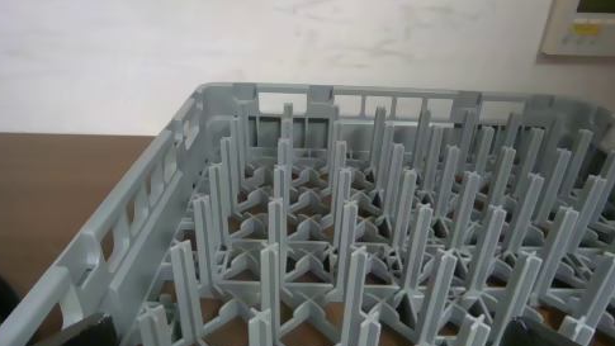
Question: How far does the camera sit from the spot at pixel <373, 32>?
1) 0.559 m 2) 0.288 m 3) 0.148 m 4) 0.076 m
Answer: 1

Question: Which is nearer in depth, the spot at pixel <387, 344> or the spot at pixel <419, 99>?
1) the spot at pixel <387, 344> 2) the spot at pixel <419, 99>
Answer: 1

Question: I'd like to know which is nearer the camera: the spot at pixel <29, 31> or the spot at pixel <287, 333>.
1) the spot at pixel <29, 31> 2) the spot at pixel <287, 333>
Answer: 2

Question: Give me the range from the camera to the spot at pixel <426, 157>.
1) 0.056 m 2) 0.253 m 3) 0.538 m 4) 0.119 m
Answer: 3

Question: From this vantage point, how far off is the spot at pixel <76, 17>?
1) 1.049 m 2) 0.544 m 3) 3.906 m 4) 2.025 m
Answer: 2

Question: distance from the spot at pixel <426, 157> to the spot at pixel <419, 99>?
1) 0.049 m 2) 0.087 m 3) 0.027 m
Answer: 2

